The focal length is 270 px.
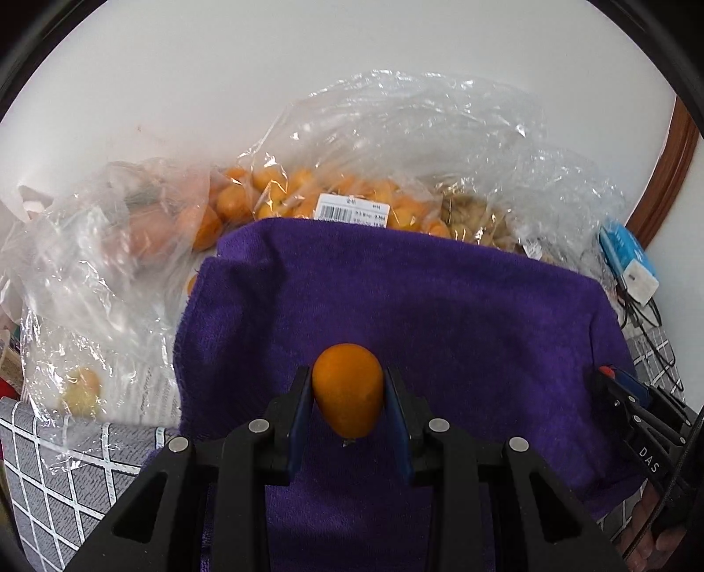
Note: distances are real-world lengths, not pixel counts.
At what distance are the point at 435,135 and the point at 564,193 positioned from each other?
174 mm

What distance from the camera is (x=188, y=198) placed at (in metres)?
0.169

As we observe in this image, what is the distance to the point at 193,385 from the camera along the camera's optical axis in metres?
0.096

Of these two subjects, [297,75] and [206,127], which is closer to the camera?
[297,75]

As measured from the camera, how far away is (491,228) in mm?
208

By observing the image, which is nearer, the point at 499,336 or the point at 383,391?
the point at 383,391

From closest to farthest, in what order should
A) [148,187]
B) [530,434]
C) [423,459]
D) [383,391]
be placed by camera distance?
1. [423,459]
2. [383,391]
3. [530,434]
4. [148,187]

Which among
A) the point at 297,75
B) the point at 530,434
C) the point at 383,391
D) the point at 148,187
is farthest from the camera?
the point at 297,75

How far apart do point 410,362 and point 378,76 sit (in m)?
0.211

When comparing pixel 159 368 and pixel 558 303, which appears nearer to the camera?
pixel 159 368

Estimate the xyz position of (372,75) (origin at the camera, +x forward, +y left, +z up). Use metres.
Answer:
(0.152, -0.019, 0.177)

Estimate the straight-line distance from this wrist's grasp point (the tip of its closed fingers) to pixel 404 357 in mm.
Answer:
44

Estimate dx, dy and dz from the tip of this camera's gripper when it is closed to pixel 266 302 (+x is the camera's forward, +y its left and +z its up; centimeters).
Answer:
(2.5, 4.8, 3.7)

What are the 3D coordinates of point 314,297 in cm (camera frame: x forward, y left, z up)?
(17.4, 2.2, 0.5)

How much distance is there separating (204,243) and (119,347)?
0.345 ft

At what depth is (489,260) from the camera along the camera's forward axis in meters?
0.185

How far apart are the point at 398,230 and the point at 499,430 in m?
0.149

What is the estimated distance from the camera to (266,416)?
0.268 ft

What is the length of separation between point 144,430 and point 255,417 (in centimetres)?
7.0

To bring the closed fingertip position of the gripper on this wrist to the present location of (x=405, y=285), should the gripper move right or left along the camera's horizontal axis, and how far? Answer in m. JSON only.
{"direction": "right", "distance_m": 0.040}

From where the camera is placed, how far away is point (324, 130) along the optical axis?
0.627ft

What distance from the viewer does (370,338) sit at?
16.4 cm

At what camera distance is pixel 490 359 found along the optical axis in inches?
6.41

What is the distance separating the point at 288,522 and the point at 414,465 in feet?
0.264

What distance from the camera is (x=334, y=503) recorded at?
0.105m

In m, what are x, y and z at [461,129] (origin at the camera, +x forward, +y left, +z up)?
(0.208, -0.111, 0.173)

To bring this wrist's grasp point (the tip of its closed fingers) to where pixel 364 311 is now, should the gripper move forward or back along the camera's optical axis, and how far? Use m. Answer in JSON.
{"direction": "forward", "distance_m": 0.044}
